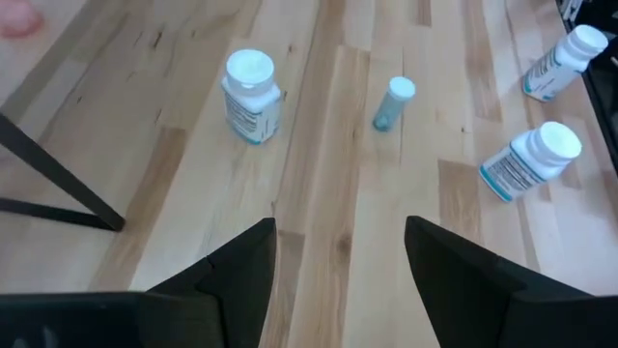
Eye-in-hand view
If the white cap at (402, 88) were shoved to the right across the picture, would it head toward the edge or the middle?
the edge

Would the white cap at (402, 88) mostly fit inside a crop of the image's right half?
yes

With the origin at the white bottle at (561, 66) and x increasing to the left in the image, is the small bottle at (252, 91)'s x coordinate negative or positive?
positive

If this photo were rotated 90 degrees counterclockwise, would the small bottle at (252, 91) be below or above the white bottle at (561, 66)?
below

